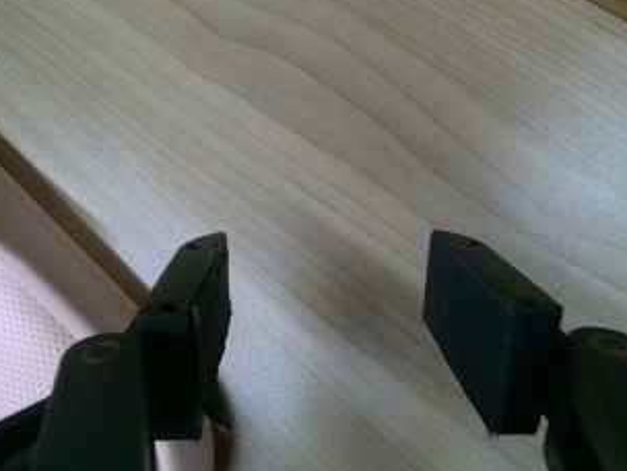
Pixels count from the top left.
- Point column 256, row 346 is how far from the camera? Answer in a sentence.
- From where the picture was taken, point column 256, row 346 is about 14.6 centimetres away.
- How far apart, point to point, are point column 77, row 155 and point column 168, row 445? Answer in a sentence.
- Taking depth into account, point column 77, row 155 and point column 168, row 445 are 10.8 centimetres apart.
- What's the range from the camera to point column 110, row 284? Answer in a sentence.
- The camera is separated from point column 110, row 284 by 14.3 centimetres.
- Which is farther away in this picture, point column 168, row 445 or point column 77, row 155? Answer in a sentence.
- Of the two, point column 168, row 445 and point column 77, row 155, the farther is point column 77, row 155.
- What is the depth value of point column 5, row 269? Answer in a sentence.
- Point column 5, row 269 is at a depth of 12.9 centimetres.
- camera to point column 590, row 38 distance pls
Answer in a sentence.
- In this image, the depth of point column 590, row 38 is roughly 14.2 centimetres.
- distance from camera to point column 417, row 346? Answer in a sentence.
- Point column 417, row 346 appears at a camera distance of 14.0 centimetres.
